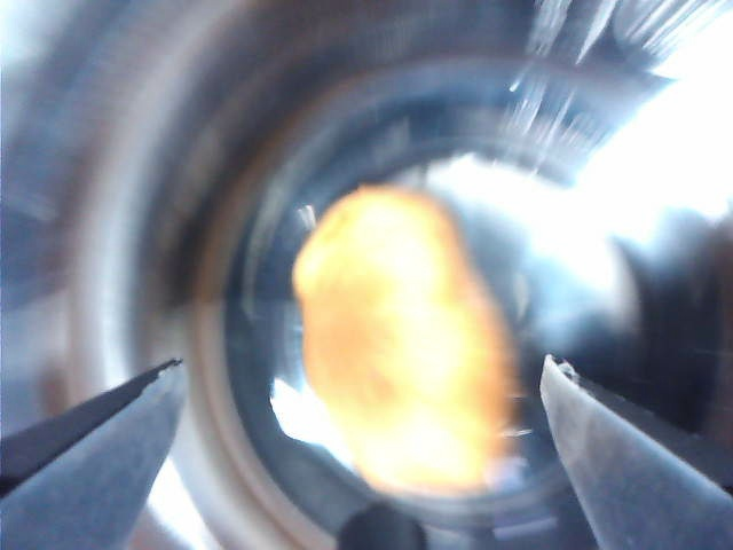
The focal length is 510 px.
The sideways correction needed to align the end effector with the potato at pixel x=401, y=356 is 0.8 centimeters to the right.
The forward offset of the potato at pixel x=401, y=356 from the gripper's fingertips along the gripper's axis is 2.0 centimeters.
